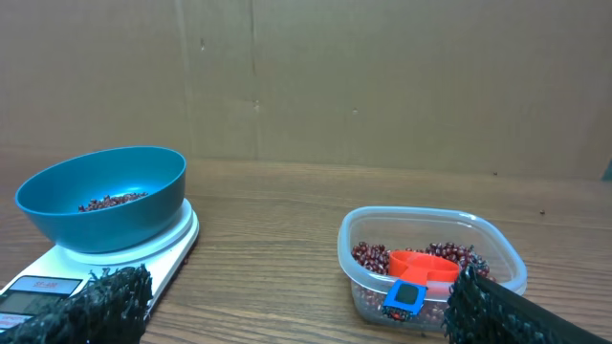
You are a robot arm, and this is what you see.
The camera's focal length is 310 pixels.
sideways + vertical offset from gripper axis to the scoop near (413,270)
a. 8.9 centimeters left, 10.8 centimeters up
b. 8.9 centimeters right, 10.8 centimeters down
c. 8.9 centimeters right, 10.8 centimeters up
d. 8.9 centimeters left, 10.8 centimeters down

b.

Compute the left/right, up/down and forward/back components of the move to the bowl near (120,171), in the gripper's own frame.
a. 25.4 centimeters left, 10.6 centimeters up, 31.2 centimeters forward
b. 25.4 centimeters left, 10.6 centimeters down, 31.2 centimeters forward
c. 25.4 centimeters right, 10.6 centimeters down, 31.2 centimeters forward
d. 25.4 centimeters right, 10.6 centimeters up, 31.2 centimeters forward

b.

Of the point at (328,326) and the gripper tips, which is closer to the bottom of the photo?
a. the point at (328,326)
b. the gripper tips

a.

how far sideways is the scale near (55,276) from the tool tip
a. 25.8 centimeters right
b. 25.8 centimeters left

b.

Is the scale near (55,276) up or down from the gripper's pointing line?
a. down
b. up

a.

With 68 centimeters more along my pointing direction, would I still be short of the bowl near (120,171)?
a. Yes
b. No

b.

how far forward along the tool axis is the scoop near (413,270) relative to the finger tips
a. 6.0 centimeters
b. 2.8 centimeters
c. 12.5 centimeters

c.

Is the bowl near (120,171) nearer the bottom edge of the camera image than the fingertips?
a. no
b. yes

a.

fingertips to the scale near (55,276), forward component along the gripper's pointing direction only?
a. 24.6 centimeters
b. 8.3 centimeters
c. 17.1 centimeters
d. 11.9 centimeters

c.

